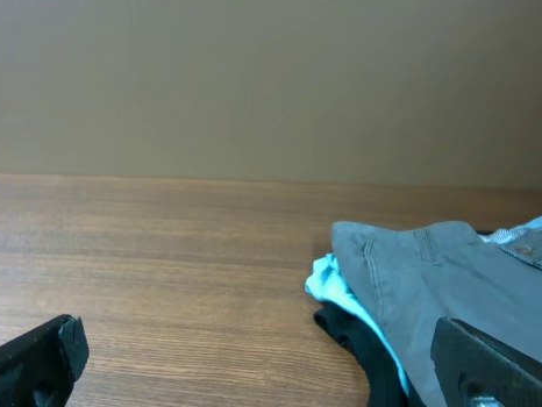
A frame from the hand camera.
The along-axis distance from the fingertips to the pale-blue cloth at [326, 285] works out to 0.226 m.
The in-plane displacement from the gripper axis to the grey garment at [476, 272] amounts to 0.206 m to the right and 0.145 m down.
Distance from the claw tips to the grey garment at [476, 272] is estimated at 0.339 m.
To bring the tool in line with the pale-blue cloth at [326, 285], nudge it right.
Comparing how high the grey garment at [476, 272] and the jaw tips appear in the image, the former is higher.
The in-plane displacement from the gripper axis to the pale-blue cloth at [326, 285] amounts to 0.063 m to the right and 0.159 m down.
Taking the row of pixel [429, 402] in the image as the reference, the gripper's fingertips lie above it.
